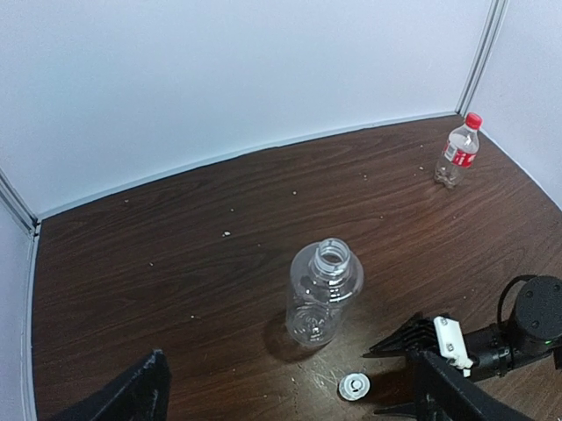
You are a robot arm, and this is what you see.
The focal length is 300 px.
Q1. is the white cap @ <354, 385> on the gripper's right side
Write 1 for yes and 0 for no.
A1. 1

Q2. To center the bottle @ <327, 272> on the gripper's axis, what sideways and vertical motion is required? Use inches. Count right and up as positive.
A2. (1.1, -1.9)

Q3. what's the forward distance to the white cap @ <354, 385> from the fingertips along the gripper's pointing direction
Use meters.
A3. 0.128

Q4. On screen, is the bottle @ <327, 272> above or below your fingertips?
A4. above

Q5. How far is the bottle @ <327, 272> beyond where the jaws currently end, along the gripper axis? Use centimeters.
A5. 13.1

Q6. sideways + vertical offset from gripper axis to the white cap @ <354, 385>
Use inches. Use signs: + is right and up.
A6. (2.8, -8.1)

